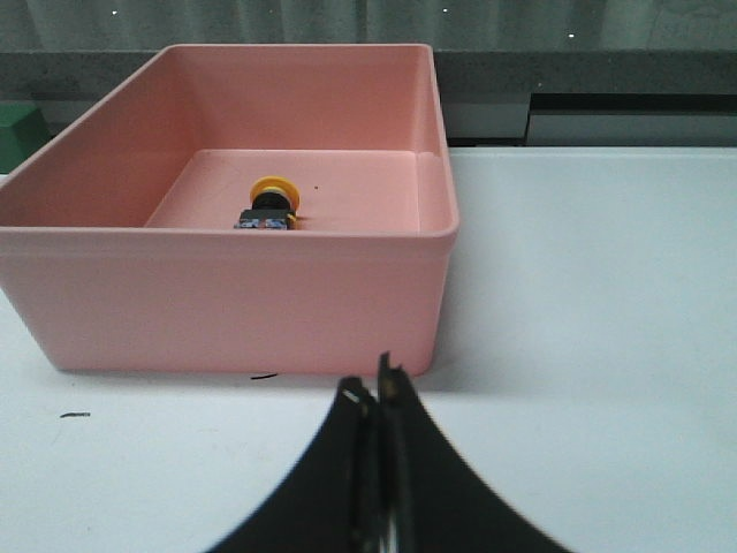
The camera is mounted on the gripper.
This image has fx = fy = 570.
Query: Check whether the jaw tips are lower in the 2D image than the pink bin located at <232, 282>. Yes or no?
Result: Yes.
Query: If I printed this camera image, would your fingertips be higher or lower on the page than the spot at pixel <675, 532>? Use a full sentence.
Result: The fingertips are higher in the camera image.
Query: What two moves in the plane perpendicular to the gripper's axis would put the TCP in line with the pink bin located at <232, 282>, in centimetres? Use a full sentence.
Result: The gripper should go 7 centimetres to the left and 4 centimetres down.
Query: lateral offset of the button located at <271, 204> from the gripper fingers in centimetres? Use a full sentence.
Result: I need to move sideways to line up with the button located at <271, 204>, and the move is 7 centimetres to the left.
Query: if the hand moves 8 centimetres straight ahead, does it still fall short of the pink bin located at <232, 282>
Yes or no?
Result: yes
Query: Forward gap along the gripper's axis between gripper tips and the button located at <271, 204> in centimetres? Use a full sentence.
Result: In the gripper's forward direction, the gap from the tips to the button located at <271, 204> measures 31 centimetres.
